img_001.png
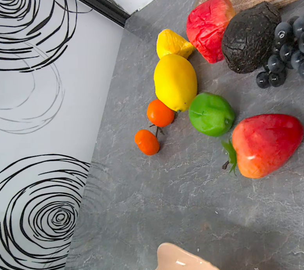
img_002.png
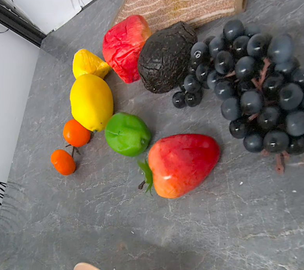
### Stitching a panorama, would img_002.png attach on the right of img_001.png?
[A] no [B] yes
B

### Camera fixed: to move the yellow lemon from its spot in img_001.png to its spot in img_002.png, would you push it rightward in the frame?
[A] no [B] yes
A

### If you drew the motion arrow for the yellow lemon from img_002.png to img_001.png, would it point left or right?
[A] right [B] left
A

